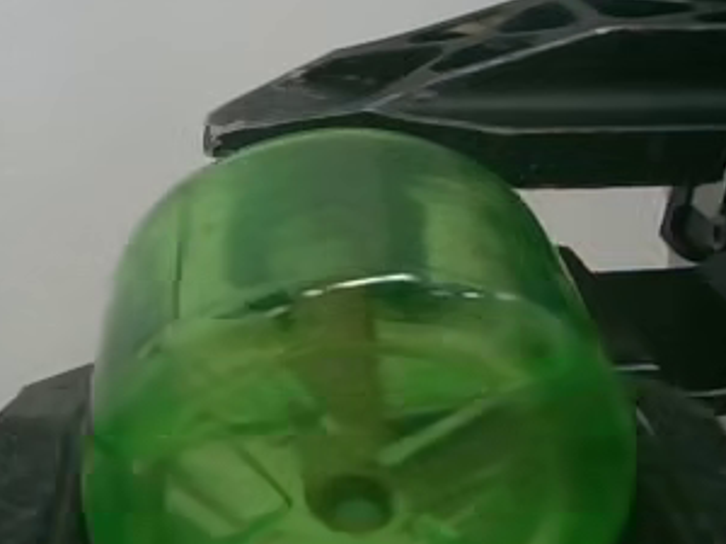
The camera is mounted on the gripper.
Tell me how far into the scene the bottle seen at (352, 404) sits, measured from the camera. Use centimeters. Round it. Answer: 6cm.
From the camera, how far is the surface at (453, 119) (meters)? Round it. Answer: 0.09m.
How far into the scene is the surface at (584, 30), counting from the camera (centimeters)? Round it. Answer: 9cm.
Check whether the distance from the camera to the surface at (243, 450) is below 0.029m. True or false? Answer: False.
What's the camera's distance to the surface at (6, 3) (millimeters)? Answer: 202mm.
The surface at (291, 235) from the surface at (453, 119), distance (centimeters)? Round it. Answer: 3cm.
